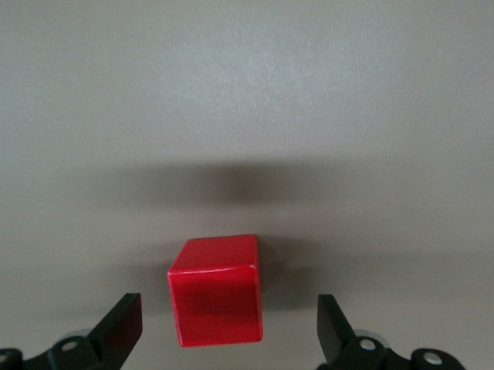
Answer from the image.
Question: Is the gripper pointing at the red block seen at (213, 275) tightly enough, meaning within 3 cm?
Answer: Yes.

